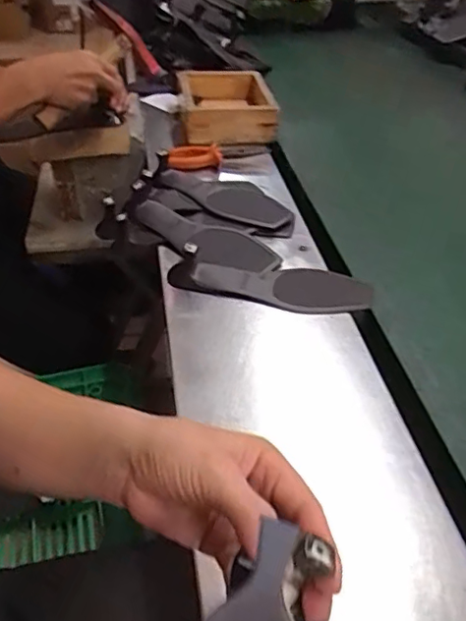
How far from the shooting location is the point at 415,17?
1.68 meters

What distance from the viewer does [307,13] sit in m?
1.78

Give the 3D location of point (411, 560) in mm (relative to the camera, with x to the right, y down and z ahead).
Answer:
(128, 180, 421)

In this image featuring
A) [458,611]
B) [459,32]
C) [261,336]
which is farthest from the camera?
[459,32]

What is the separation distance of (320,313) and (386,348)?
78 millimetres

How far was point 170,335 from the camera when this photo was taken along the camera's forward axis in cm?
61.1

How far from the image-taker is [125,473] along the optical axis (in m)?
0.33

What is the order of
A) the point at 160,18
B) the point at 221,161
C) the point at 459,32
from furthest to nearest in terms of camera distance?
the point at 459,32
the point at 160,18
the point at 221,161

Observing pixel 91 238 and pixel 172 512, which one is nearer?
pixel 172 512

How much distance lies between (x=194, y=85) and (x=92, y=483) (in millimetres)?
885

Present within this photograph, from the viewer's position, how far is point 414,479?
1.546ft

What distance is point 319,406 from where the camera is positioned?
1.742 feet

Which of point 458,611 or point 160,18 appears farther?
point 160,18

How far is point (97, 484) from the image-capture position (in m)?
0.34

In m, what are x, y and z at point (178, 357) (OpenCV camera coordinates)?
(-0.056, 0.047, 0.580)

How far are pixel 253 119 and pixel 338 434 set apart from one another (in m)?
0.62

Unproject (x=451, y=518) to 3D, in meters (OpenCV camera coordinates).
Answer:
(0.168, 0.160, 0.449)

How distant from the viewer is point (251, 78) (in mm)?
1033

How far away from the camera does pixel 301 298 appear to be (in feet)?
2.07

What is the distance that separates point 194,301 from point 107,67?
16.10 inches

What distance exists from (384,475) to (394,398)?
3.44 inches

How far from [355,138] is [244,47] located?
0.37 metres

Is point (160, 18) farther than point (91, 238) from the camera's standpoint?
Yes
